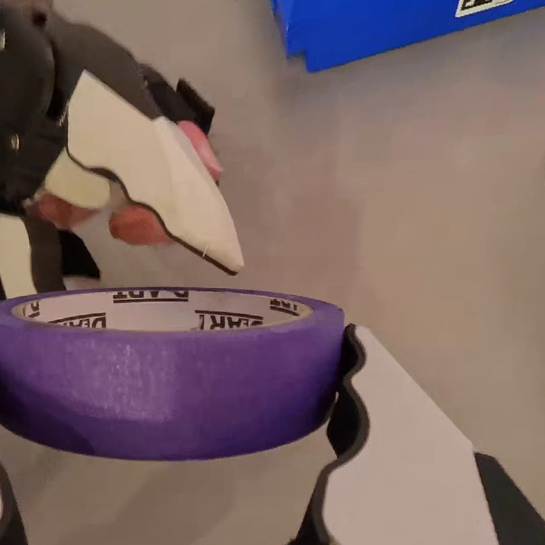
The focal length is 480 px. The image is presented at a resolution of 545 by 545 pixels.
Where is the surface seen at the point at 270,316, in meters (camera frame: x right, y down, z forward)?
(-0.002, 0.015, 0.158)

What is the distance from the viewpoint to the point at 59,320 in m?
0.148

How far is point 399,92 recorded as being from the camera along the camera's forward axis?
17.78 inches

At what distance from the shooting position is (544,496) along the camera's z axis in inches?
10.68

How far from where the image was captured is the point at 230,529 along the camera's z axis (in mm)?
264

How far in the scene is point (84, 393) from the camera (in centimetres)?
8.7

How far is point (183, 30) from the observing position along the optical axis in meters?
0.546

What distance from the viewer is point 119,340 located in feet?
0.287

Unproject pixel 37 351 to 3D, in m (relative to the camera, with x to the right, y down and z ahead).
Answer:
(-0.048, 0.016, 0.089)

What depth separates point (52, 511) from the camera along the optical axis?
0.272m

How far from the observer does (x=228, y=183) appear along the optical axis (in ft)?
1.379
